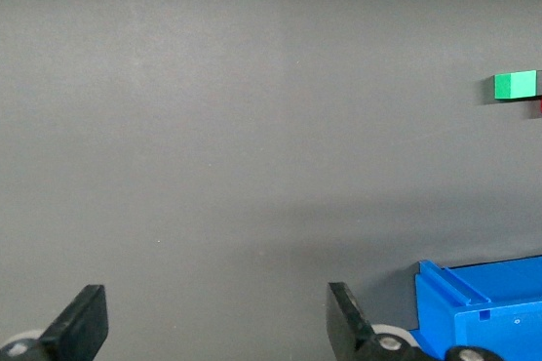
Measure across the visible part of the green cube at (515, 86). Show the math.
True span: about 3.5 cm
Edges: (514, 73), (516, 98)
Span in the image = sqrt((516 - 514)^2 + (98 - 73)^2) = 25 px
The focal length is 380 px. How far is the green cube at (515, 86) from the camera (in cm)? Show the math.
Depth = focal length * true span / span in the image = 380 * 3.5 / 25 = 53.2 cm
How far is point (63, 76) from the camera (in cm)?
54.7
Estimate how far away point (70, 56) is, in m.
0.543
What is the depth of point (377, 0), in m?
0.531
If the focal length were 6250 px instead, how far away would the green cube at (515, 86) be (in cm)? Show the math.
Depth = focal length * true span / span in the image = 6250 * 3.5 / 25 = 875.0 cm
